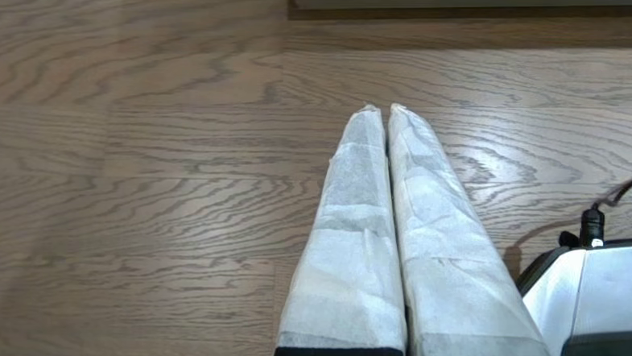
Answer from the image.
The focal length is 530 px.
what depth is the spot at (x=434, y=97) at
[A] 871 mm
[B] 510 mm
A
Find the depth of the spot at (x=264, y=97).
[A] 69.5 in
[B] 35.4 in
B
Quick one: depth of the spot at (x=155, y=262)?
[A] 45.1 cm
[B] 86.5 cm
B
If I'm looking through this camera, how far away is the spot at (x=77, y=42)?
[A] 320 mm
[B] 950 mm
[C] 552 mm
B
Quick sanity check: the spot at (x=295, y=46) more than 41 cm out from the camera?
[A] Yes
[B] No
A
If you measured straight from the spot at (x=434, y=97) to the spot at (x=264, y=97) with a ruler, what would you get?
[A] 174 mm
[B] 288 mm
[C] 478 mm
B
